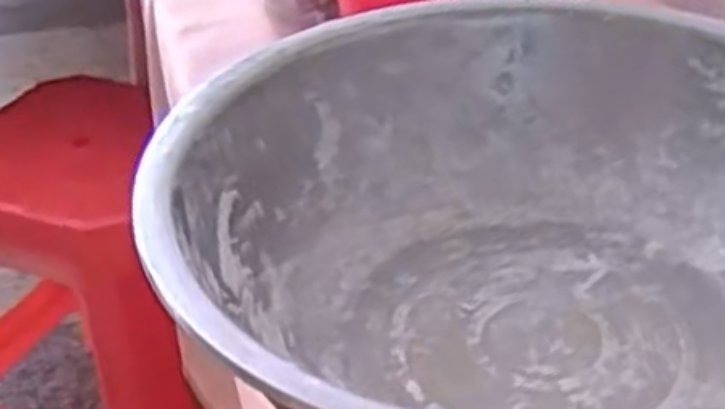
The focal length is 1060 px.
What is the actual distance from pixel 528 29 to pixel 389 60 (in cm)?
8.1

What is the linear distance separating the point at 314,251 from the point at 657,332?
0.585ft

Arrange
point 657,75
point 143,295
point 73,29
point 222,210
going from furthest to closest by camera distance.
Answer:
point 73,29 > point 143,295 > point 657,75 > point 222,210

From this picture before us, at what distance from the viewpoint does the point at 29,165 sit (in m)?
1.10

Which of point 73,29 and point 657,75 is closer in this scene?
point 657,75

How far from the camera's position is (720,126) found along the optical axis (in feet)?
1.85

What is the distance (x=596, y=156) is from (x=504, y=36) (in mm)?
87

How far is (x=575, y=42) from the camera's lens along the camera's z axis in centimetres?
59.0

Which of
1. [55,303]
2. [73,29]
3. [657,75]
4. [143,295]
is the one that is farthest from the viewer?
[73,29]

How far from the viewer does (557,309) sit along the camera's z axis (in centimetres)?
52.5

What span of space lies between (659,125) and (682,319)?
0.12 m

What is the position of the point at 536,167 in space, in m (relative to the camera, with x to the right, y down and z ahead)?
(0.101, -0.021, 0.605)

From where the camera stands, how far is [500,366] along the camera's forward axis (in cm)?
49.3

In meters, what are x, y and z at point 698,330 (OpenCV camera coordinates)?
(0.166, 0.062, 0.509)

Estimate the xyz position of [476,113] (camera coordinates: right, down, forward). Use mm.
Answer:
(66, -52, 604)

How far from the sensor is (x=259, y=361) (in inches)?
13.69

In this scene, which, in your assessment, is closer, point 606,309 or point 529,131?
point 606,309

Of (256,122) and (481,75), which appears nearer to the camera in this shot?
(256,122)

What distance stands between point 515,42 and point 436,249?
0.13 m

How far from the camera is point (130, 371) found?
112.7 centimetres

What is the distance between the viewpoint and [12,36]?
2.50 m

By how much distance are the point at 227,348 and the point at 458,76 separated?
0.29 metres

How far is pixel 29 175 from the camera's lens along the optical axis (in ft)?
3.59
